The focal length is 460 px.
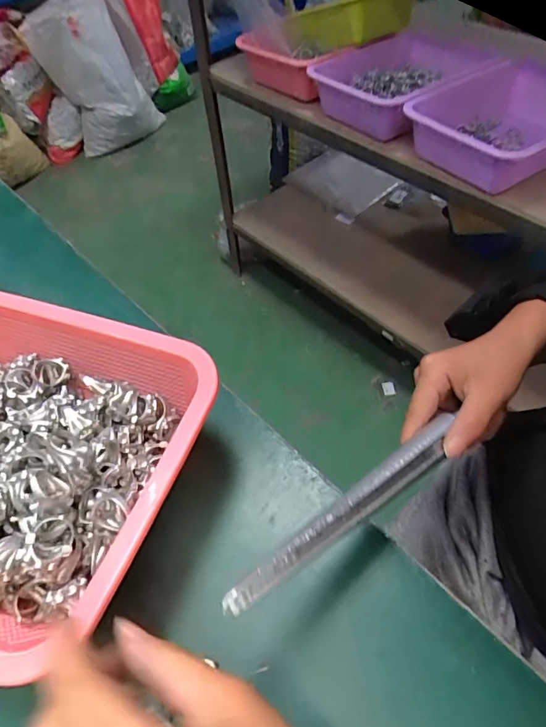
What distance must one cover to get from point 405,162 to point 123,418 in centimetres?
70.4

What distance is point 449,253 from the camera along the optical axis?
4.323ft

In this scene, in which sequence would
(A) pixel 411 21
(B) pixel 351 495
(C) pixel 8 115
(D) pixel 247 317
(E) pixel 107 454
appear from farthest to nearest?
1. (C) pixel 8 115
2. (D) pixel 247 317
3. (A) pixel 411 21
4. (E) pixel 107 454
5. (B) pixel 351 495

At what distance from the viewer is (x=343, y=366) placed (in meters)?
1.278

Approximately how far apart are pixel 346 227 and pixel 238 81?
54.7 cm

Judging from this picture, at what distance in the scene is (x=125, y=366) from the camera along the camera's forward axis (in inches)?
12.85

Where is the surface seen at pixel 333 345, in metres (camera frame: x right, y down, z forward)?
(0.175, -0.051, 1.336)

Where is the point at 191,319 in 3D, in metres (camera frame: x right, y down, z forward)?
(-0.241, -0.128, 1.356)

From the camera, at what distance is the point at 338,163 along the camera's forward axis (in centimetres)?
147.5

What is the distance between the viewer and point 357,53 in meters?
0.894

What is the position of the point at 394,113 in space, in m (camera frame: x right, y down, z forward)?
(0.198, -0.405, 0.746)

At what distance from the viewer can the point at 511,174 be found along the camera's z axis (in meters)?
0.667

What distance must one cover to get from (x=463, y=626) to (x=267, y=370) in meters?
1.042

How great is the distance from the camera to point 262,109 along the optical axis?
102.6cm

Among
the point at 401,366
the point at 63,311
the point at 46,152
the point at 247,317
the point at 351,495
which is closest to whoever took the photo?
the point at 351,495

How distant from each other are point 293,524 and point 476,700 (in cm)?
12.9

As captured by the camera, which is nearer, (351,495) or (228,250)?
(351,495)

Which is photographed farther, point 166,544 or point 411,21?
point 411,21

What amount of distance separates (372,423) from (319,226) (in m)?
0.622

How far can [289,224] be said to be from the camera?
1397 millimetres

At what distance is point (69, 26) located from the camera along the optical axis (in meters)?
1.651

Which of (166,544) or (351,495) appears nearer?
(351,495)
